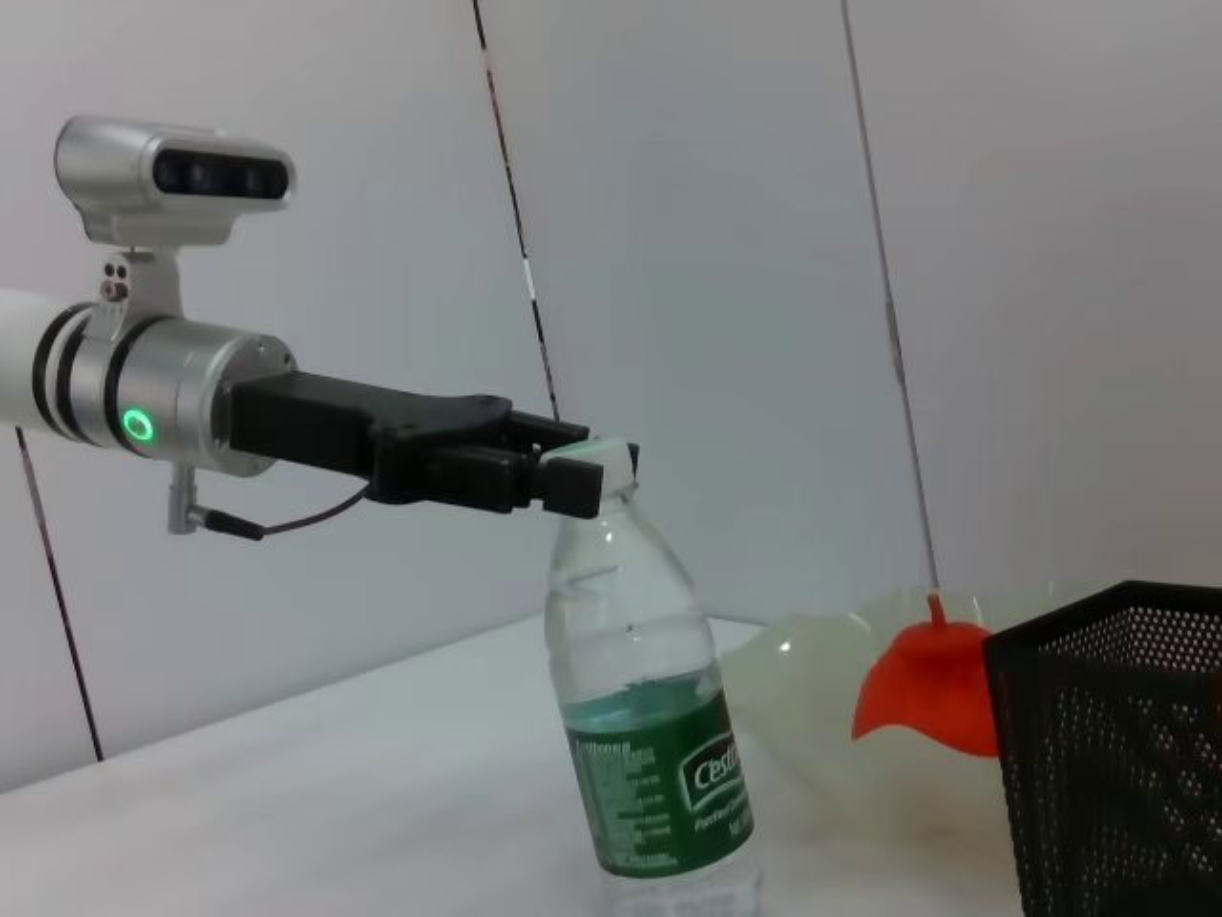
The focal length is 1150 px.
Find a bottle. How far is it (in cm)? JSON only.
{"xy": [631, 639], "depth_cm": 38.8}
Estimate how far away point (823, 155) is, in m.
0.69
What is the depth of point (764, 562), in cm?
81.6
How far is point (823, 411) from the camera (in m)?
0.73
